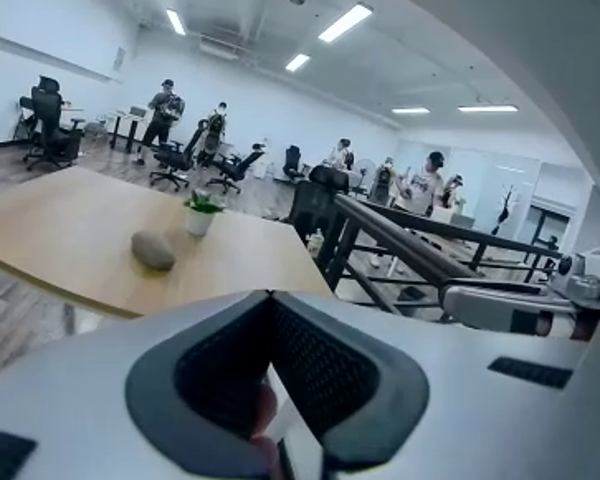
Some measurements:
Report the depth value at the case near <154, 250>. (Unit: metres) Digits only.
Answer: 0.637
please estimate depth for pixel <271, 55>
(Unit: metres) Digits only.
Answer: 4.745
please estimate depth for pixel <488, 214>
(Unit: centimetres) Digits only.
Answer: 437.3
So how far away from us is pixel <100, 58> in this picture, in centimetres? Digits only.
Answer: 302.2
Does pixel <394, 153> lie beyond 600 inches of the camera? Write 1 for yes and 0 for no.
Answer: 0
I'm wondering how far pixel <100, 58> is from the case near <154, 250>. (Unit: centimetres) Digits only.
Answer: 530.4
